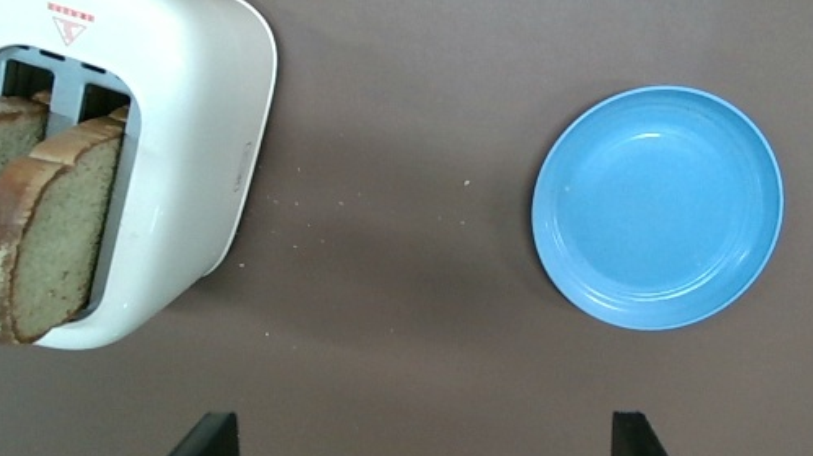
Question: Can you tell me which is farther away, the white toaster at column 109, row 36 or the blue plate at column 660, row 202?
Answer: blue plate

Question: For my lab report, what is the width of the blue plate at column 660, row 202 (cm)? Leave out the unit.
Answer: 19.9

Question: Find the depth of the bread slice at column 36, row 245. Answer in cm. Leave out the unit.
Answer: 29.5

